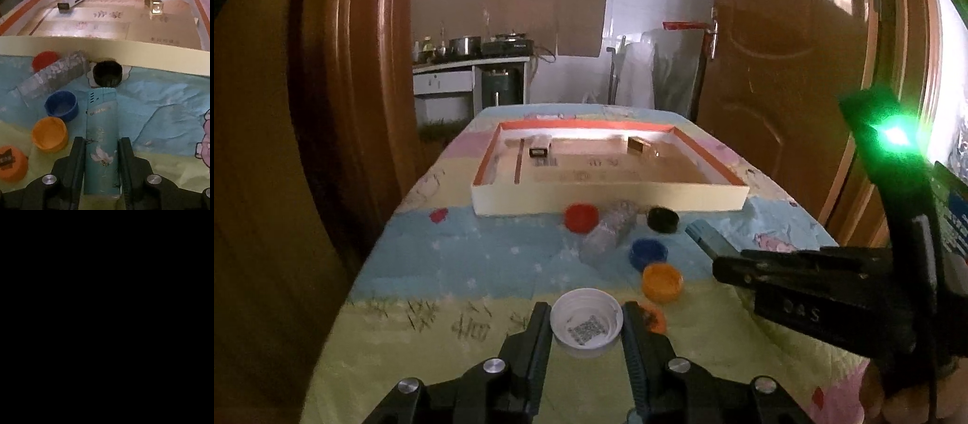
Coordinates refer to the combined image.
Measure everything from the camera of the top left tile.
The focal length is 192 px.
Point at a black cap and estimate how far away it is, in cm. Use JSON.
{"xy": [107, 73], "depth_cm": 19.5}
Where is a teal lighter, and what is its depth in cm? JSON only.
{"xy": [101, 138], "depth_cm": 12.1}
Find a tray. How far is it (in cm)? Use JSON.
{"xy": [107, 53], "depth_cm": 20.7}
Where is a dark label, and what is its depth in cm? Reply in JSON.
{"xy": [9, 163], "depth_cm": 13.2}
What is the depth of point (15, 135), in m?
0.163
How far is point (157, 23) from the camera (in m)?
0.267
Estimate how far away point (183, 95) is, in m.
0.178
